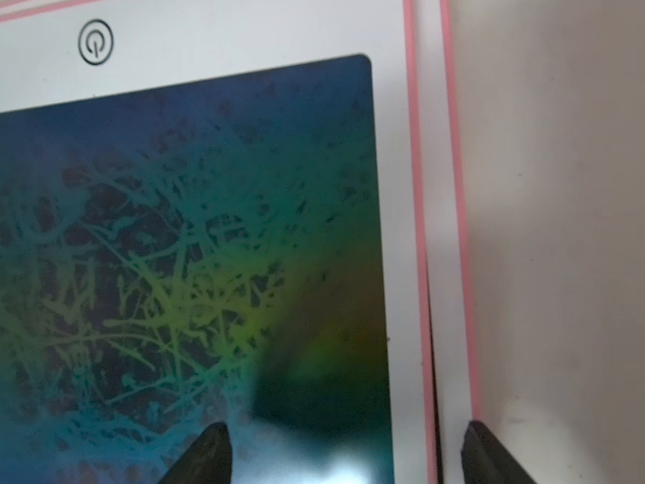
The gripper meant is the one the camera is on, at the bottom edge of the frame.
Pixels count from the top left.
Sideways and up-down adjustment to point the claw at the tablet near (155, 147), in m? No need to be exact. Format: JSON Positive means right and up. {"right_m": -0.06, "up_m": 0.06}
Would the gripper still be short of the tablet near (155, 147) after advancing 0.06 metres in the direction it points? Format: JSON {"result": false}
